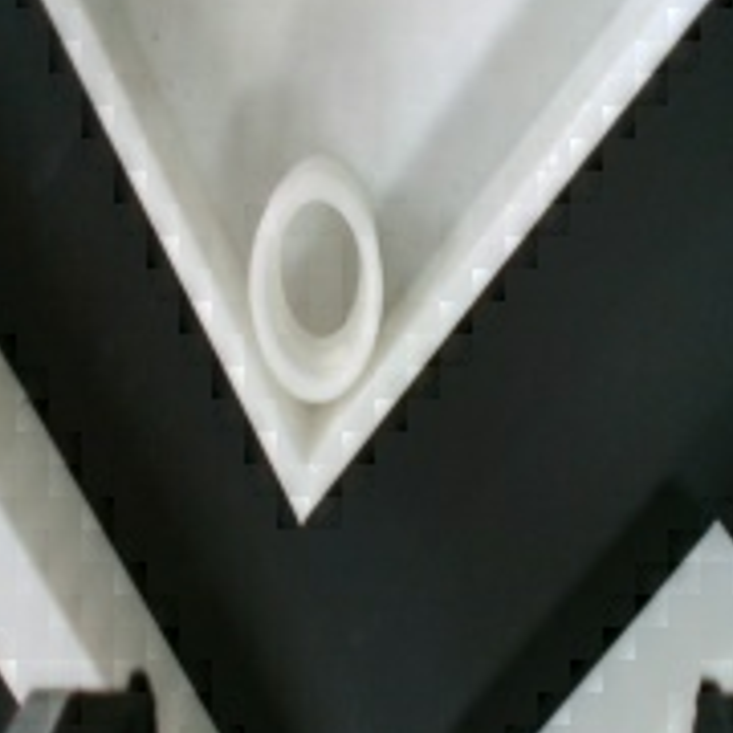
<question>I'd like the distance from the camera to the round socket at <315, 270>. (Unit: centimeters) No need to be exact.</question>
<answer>The depth is 18 centimeters.</answer>
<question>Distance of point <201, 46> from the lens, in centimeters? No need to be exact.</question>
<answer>Approximately 17 centimeters.</answer>
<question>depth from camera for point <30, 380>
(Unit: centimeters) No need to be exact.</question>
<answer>19 centimeters.</answer>
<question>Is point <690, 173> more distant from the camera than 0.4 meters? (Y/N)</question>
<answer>N</answer>
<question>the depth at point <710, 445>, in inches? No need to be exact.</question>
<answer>About 8 inches from the camera.</answer>
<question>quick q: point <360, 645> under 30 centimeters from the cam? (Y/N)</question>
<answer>Y</answer>
